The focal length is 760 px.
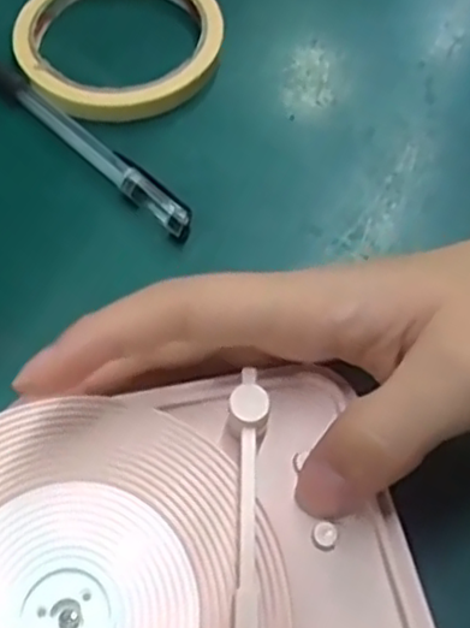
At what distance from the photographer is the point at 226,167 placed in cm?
30.0

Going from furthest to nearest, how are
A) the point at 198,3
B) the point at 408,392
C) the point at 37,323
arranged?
the point at 198,3 → the point at 37,323 → the point at 408,392

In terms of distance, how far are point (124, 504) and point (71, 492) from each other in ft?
0.04

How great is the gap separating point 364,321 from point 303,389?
3.2cm

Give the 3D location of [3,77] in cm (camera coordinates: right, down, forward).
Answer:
(-10.0, -10.1, 31.3)

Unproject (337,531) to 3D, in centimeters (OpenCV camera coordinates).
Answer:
(2.4, 5.2, 19.6)

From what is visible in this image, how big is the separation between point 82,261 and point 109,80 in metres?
0.10

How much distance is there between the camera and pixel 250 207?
0.29 m

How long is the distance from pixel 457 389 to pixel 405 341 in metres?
0.02

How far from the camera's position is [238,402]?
19.6 cm

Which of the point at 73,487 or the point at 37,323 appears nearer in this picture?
the point at 73,487

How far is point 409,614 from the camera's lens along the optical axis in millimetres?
190

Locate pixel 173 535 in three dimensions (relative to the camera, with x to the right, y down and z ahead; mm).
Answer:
(-15, 52, 190)

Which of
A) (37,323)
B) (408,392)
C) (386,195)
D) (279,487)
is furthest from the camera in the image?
(386,195)

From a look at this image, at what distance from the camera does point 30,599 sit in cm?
18.2

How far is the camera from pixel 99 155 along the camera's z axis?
29.7 cm

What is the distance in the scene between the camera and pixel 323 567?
19.4 centimetres

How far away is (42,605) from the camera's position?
18.2cm

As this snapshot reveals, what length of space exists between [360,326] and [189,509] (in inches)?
2.39

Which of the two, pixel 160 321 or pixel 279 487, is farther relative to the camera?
pixel 279 487

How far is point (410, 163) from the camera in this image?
30.4cm

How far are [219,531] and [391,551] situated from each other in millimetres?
42
